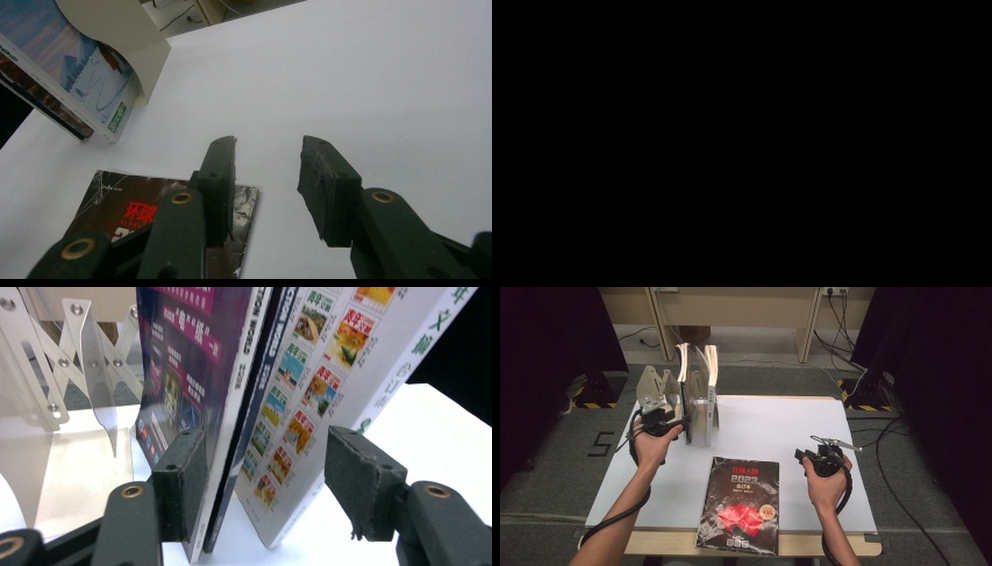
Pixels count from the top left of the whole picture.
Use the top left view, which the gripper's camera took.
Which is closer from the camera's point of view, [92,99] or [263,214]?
[263,214]

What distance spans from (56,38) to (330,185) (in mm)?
316

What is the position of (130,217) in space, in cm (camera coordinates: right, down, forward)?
(-11.7, 7.8, 25.4)

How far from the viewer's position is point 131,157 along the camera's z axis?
317 mm

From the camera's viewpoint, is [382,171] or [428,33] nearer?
[382,171]

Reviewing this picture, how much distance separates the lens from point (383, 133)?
21.3 cm

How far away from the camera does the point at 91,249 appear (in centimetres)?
5.4

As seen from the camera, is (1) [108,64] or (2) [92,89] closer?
(2) [92,89]

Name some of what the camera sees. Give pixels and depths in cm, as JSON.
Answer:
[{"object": "upright magazines", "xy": [75, 75], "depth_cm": 28.4}]

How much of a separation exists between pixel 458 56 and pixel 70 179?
0.463m

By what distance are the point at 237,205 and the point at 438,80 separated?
0.209 meters

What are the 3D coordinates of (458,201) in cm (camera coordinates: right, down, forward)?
(14.2, 4.1, 16.7)

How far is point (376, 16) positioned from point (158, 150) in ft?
1.000

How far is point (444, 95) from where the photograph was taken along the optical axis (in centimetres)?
21.1

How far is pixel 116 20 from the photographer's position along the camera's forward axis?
332 millimetres

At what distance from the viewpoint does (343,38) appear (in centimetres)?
29.7

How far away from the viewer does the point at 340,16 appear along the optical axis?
12.66 inches

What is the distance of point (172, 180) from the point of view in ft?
0.866
